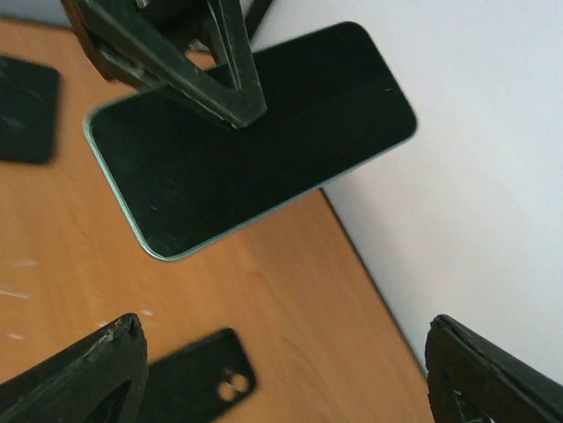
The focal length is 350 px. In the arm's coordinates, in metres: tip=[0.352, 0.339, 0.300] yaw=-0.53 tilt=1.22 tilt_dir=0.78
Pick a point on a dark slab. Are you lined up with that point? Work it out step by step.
Dark slab: pixel (26, 110)
Where the gripper would land if lowered vertically: (91, 420)
Gap right in the picture ≈ -0.162 m
Gap up in the picture ≈ 0.286 m
Picture right, in the arm's axes = (cos(yaw), sin(yaw)) = (cos(-0.53), sin(-0.53)) = (0.863, -0.506)
Picture up, in the arm's axes = (-sin(yaw), cos(yaw)) = (0.506, 0.863)
Move = gap right · picture right + gap up · picture up = -0.162 · (0.863, -0.506) + 0.286 · (0.506, 0.863) = (0.005, 0.329) m
Goal = tip + move = (0.352, 0.339) + (0.005, 0.329) = (0.357, 0.668) m
Length of the move = √(0.005² + 0.329²) = 0.329 m
Lined up (within 0.02 m)? 0.329 ≥ 0.02, so no
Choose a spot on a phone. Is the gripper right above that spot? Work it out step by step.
Phone: pixel (264, 132)
Where the gripper would land if lowered vertically: (91, 420)
Gap right in the picture ≈ -0.006 m (measured in the arm's xy plane; from this camera angle, the point appears right of the landing spot)
Gap up in the picture ≈ 0.086 m
Picture right, in the arm's axes = (cos(yaw), sin(yaw)) = (cos(-0.53), sin(-0.53)) = (0.863, -0.506)
Picture up, in the arm's axes = (-sin(yaw), cos(yaw)) = (0.506, 0.863)
Move = gap right · picture right + gap up · picture up = -0.006 · (0.863, -0.506) + 0.086 · (0.506, 0.863) = (0.038, 0.077) m
Goal = tip + move = (0.352, 0.339) + (0.038, 0.077) = (0.390, 0.416) m
Length of the move = √(0.038² + 0.077²) = 0.086 m
Lined up (within 0.02 m)? 0.086 ≥ 0.02, so no
